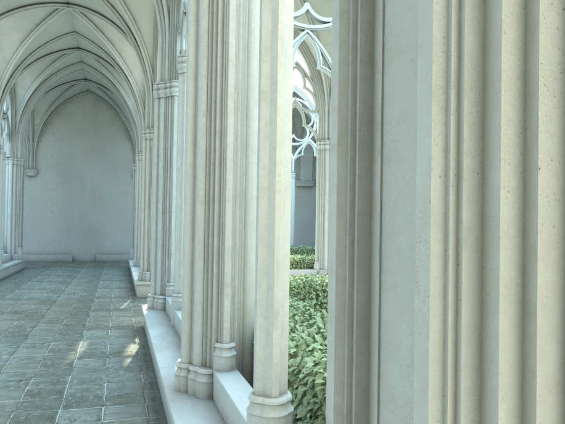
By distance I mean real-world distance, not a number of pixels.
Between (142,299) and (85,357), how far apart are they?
18.1ft

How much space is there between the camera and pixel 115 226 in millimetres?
25331

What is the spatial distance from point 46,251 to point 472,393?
26011mm

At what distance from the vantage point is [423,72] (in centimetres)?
93

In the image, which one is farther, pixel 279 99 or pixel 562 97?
pixel 279 99

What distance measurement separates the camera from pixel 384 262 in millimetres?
1224

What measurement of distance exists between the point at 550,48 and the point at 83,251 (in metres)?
26.0

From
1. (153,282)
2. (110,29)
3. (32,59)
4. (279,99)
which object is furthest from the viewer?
(32,59)

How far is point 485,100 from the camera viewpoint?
2.91 feet

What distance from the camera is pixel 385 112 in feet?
4.06

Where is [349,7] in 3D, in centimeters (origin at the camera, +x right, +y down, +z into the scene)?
(16, -49, 130)

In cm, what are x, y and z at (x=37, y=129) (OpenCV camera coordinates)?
(-1079, -364, 2417)

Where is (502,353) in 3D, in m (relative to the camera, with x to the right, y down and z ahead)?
(0.34, 0.22, 0.84)

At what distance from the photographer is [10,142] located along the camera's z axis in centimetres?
1965

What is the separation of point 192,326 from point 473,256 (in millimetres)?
3933

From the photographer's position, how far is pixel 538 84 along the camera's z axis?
836mm

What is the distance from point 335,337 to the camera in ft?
4.21

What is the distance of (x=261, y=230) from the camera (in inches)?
121

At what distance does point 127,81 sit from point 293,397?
16.0 m

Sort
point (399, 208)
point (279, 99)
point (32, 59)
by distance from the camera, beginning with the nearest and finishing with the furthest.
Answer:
point (399, 208) → point (279, 99) → point (32, 59)

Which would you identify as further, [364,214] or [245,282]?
[245,282]

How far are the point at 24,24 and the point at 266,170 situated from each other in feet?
50.6

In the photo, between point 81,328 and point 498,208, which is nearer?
point 498,208
